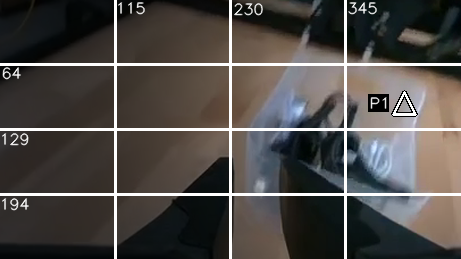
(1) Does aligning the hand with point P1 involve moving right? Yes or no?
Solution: Yes
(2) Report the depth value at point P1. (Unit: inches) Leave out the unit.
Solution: 16.5
